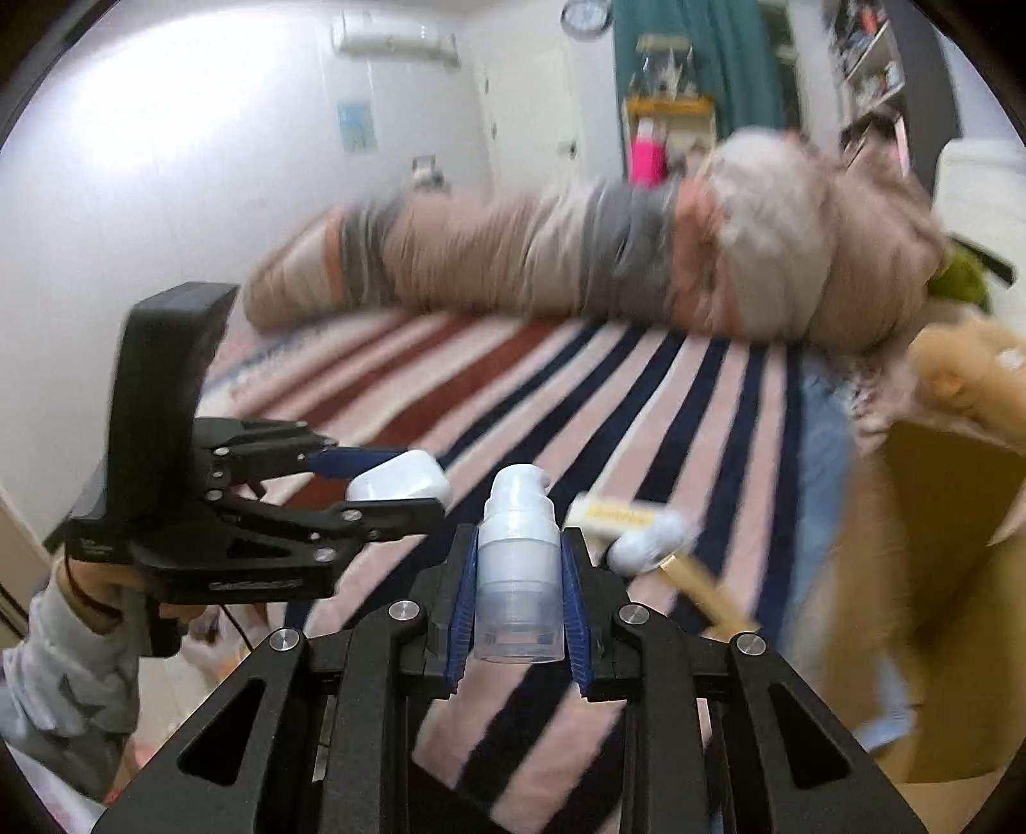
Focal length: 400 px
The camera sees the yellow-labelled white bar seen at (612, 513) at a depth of 0.314 meters.
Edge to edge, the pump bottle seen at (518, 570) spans 0.025 meters.
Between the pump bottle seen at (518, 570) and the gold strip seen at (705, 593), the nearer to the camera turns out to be the pump bottle.
